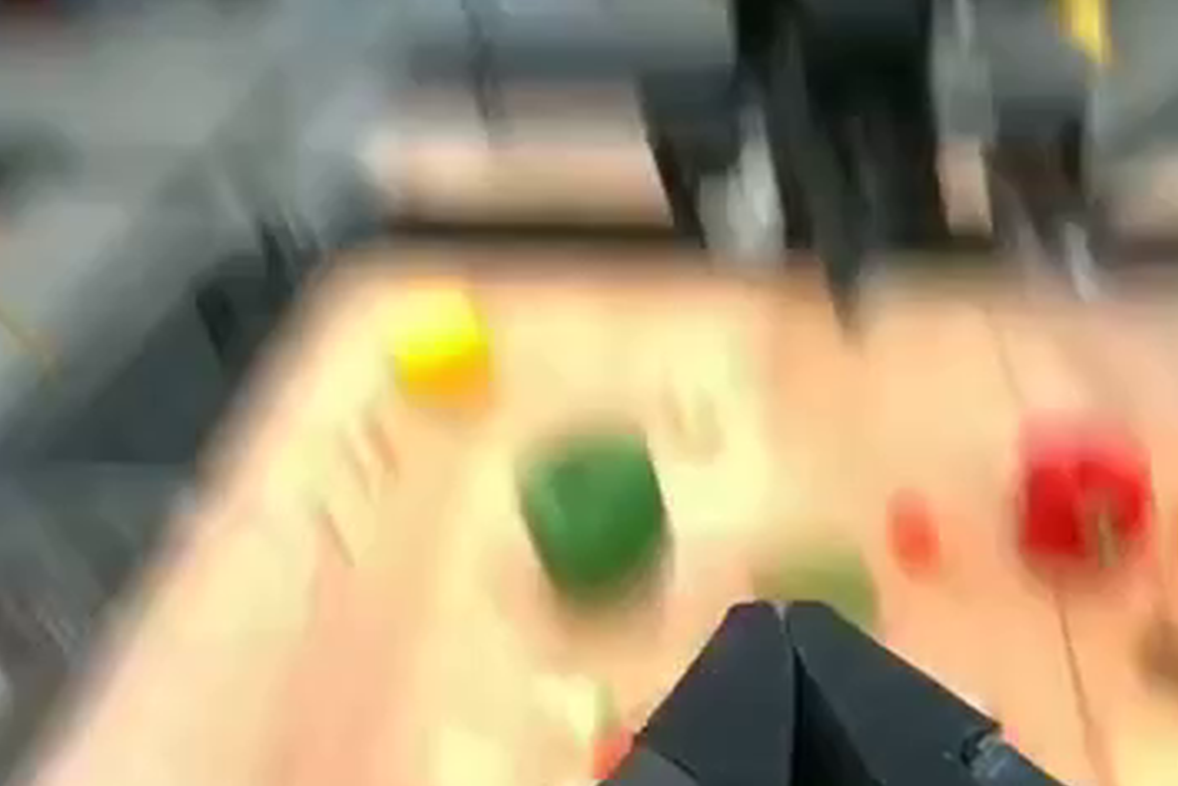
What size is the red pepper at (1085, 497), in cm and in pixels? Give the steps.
Physical span ≈ 6.6 cm
Edge pixels: (1085, 432), (1085, 562)
Span in the image = 562 − 432 = 130 px
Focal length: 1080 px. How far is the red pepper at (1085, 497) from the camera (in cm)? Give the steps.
Depth = focal length × physical span ÷ span in the image = 1080 × 6.6 ÷ 130 = 54.8 cm
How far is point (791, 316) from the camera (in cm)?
72.0
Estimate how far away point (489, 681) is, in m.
0.519
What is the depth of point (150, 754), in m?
0.493
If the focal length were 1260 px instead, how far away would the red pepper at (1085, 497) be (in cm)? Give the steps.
Depth = focal length × physical span ÷ span in the image = 1260 × 6.6 ÷ 130 = 64.0 cm
